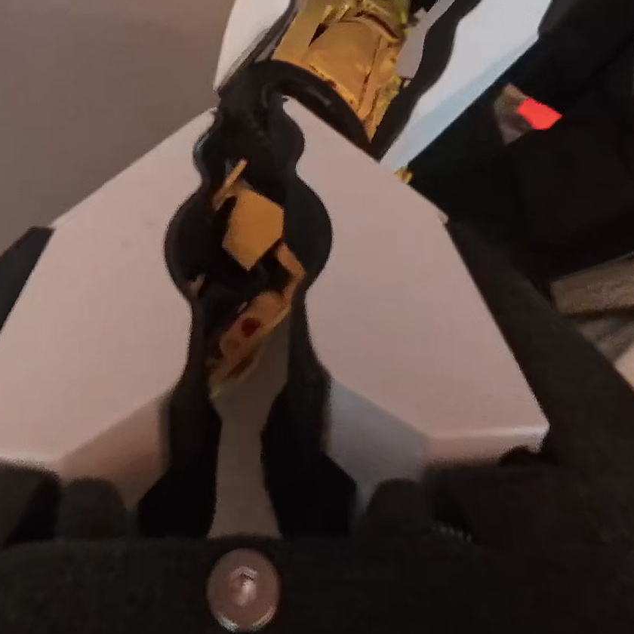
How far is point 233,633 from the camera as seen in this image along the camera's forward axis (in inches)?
2.15

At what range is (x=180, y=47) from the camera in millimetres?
362

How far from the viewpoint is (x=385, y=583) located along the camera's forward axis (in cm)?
5.8

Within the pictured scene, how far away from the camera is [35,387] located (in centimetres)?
7.1

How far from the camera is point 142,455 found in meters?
0.073

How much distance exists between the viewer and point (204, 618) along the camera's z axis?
5.5 cm

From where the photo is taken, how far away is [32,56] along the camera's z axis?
11.45 inches

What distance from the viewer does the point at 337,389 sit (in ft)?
0.246

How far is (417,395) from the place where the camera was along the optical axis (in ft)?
0.247

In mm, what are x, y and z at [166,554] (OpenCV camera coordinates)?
(-13, 19, 57)
